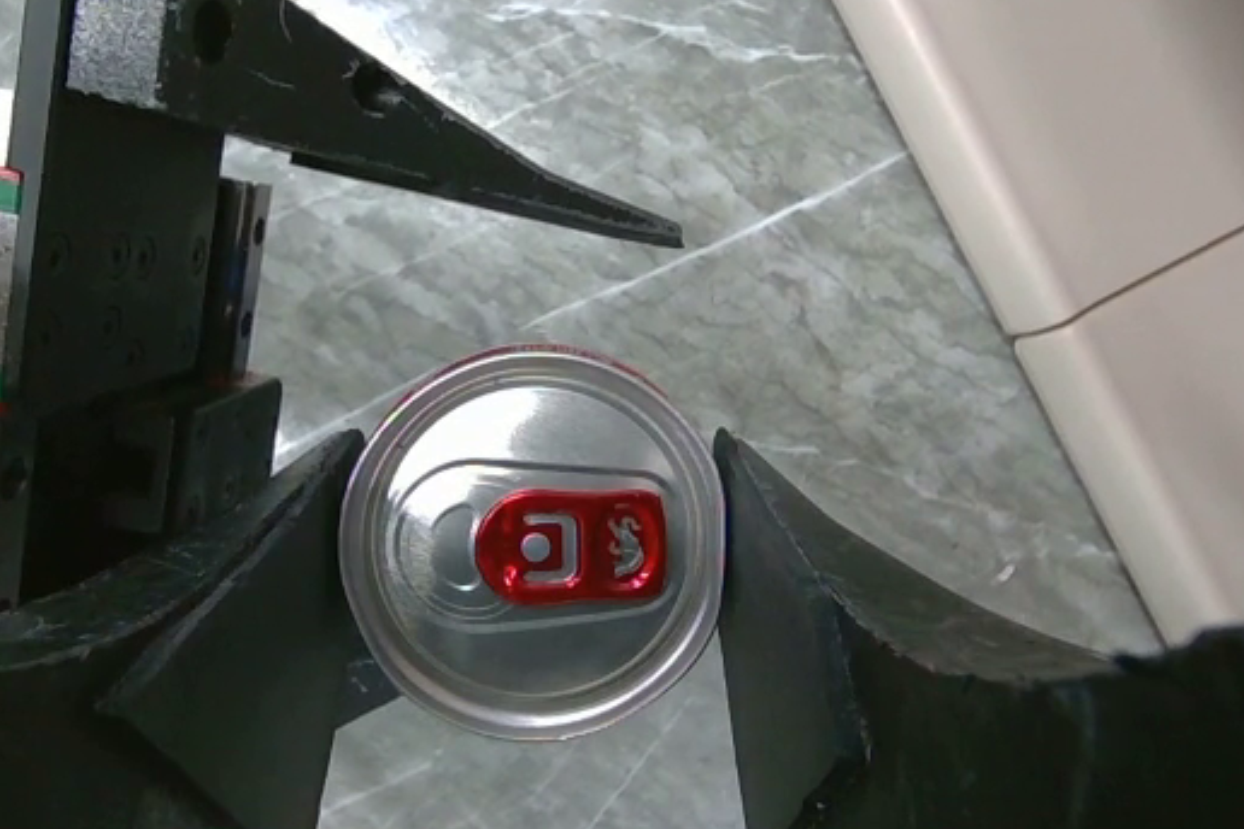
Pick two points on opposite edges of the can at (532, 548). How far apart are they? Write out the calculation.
Actual size ~ 5.1 cm
Edges: (532, 345), (532, 738)
Size in pixels = 738 - 345 = 393 px
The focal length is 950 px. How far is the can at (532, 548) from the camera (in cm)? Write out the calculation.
Distance = focal length * actual size / size in pixels = 950 * 5.1 / 393 = 12.3 cm
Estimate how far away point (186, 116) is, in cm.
11.5
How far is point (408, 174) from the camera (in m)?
0.154
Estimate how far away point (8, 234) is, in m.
0.111
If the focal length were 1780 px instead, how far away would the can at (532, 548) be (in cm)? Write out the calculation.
Distance = focal length * actual size / size in pixels = 1780 * 5.1 / 393 = 23.1 cm
